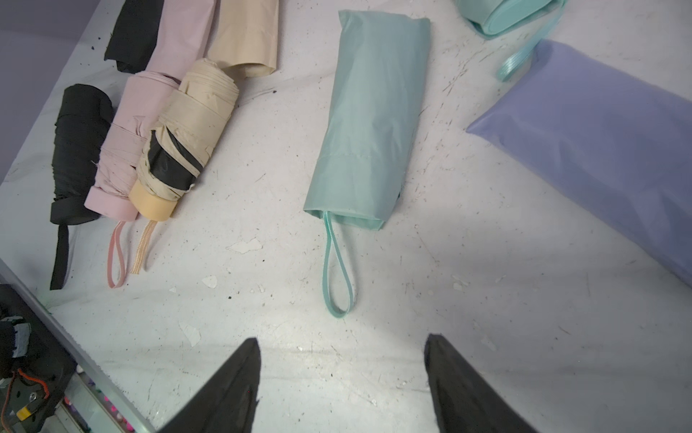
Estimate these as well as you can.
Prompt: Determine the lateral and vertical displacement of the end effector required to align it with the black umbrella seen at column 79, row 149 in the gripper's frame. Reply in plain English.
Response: To line the gripper up with the black umbrella seen at column 79, row 149 in its own frame, it should move 324 millimetres left and 21 millimetres up.

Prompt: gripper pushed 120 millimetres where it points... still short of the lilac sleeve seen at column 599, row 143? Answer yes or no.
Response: no

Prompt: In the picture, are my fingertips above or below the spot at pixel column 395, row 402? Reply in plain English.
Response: In the picture, the fingertips are above the spot at pixel column 395, row 402.

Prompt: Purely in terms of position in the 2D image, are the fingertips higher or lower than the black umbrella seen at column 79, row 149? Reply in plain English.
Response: In the 2D image, the fingertips appear lower than the black umbrella seen at column 79, row 149.

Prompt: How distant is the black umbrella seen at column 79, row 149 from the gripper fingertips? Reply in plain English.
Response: The distance separating the black umbrella seen at column 79, row 149 from the fingertips is 400 millimetres.

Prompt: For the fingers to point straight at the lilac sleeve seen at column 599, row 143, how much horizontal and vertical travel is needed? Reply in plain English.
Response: To point right at the lilac sleeve seen at column 599, row 143, I need to shift 141 millimetres right and 61 millimetres up.

